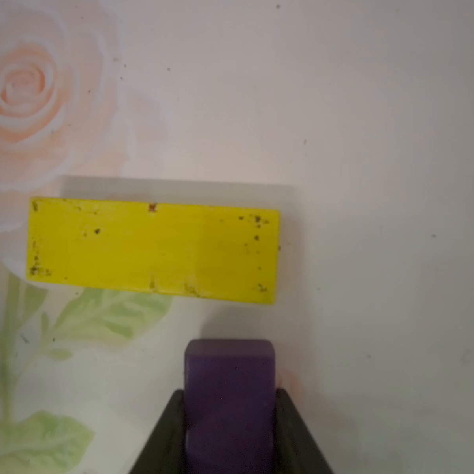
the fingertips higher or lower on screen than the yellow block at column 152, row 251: lower
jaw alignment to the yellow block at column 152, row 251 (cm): left 2.6 and up 4.6
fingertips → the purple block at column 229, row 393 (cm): 1.2
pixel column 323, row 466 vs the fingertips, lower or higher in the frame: lower
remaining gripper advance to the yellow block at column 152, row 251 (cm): 1.7
